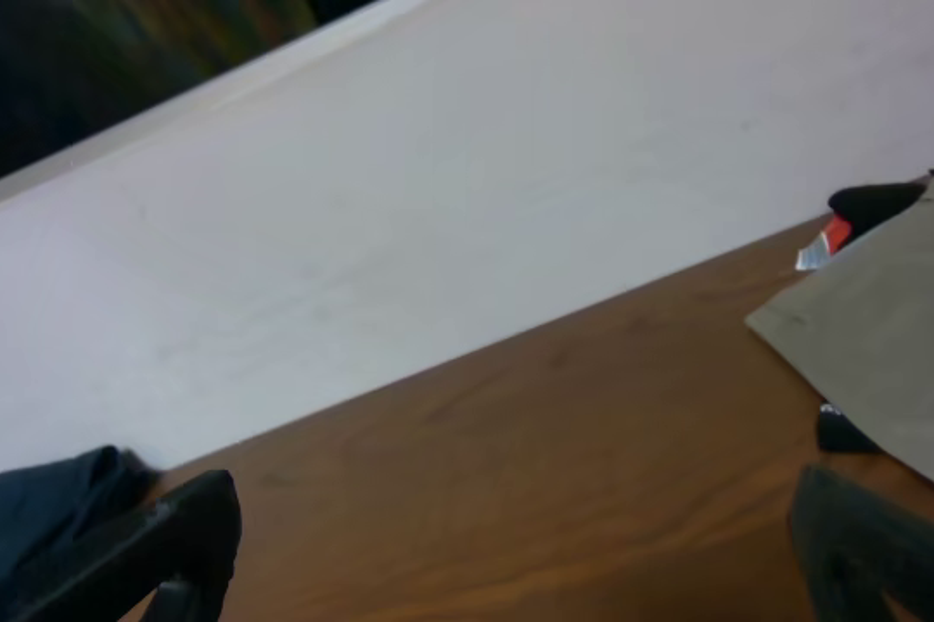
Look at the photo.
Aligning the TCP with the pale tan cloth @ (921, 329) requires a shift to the right.
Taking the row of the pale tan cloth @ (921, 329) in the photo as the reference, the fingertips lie below it.
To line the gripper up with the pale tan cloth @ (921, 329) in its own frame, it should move 0.282 meters to the right and 0.101 meters down.
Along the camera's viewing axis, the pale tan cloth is 0.384 meters out.
